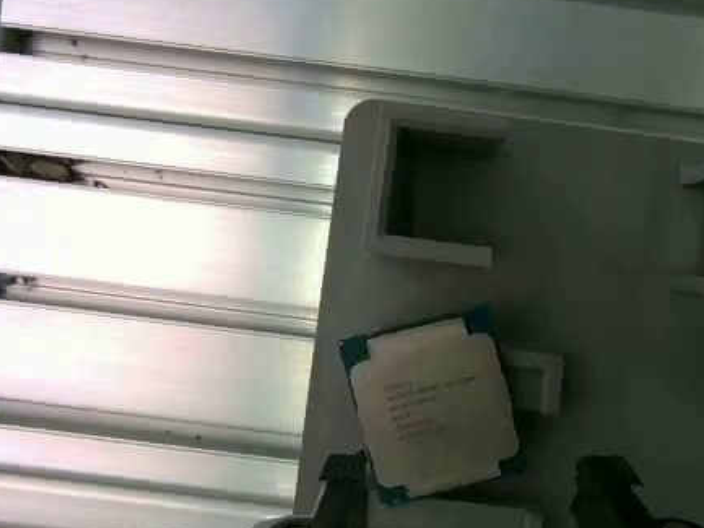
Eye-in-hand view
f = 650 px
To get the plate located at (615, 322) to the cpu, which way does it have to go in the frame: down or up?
down
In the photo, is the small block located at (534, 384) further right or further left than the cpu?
right
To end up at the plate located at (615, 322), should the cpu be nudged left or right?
right
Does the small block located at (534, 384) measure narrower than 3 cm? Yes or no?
Yes.
